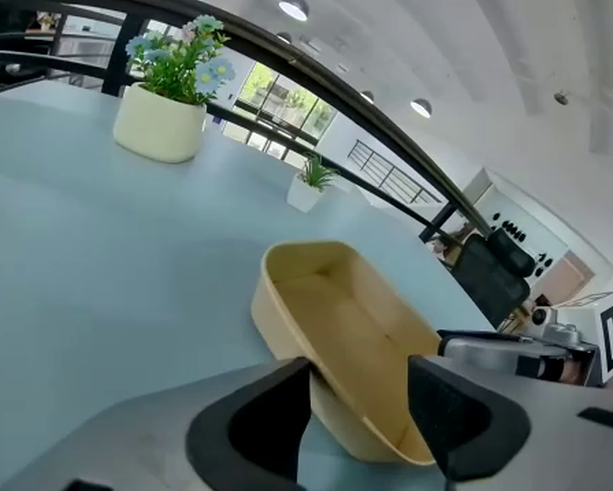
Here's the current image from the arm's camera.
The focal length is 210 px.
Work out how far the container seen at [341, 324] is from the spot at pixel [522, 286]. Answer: 1.315m
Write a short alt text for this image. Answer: A gripper reaches over a cream-colored bin on a tabletop near two small potted plants.
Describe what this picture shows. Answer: A gripper with black fingertips is positioned around an empty, pale yellow tray on a light blue-grey table, with two potted plants and a bright, high-ceilinged room behind it.
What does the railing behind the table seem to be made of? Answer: The railing looks like it is made of black metal.
